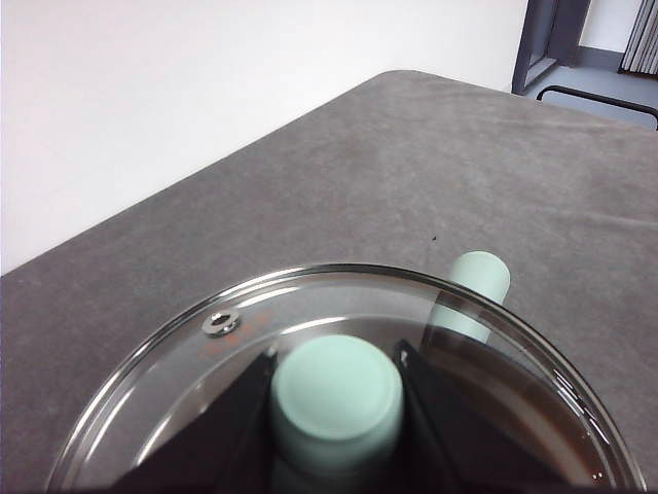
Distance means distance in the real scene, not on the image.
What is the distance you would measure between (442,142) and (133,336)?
16.77 inches

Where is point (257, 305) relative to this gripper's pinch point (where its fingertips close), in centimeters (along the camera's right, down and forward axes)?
(-3.1, -0.8, 5.6)

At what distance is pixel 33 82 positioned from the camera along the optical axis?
1.279ft

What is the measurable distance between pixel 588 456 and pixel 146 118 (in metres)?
0.478

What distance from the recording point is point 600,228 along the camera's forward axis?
463mm

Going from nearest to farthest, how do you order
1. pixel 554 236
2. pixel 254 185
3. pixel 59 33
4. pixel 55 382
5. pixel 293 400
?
pixel 293 400 < pixel 55 382 < pixel 59 33 < pixel 554 236 < pixel 254 185

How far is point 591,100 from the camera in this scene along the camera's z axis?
142.4 cm

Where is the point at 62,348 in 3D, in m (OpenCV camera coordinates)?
(-0.214, 0.079, 0.366)

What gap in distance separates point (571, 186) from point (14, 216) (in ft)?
1.830

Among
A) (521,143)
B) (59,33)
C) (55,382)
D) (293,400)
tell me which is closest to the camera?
(293,400)

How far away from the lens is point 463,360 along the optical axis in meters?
0.174

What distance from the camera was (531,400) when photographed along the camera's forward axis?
15.9cm

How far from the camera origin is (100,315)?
39.0cm

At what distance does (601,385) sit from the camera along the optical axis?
0.333 m

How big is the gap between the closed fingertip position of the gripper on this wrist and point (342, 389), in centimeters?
2.1

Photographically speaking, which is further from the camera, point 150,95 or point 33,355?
point 150,95

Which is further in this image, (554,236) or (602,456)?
(554,236)

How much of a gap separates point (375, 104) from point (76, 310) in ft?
1.578

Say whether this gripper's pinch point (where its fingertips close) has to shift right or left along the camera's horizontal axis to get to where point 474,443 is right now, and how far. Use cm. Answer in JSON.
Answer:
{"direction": "right", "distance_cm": 2.2}

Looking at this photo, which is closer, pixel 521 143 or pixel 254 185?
pixel 254 185

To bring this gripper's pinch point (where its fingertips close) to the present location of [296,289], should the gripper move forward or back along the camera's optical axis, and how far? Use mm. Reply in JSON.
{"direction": "forward", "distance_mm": 58}

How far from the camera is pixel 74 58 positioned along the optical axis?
0.407 meters

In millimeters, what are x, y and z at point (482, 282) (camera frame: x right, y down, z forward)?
(75, 18, 239)

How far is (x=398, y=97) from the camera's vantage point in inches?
27.77

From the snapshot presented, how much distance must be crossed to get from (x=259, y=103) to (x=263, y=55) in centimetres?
5.7

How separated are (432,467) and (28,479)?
1.026 feet

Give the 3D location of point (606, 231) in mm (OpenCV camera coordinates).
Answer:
(264, -16, 461)
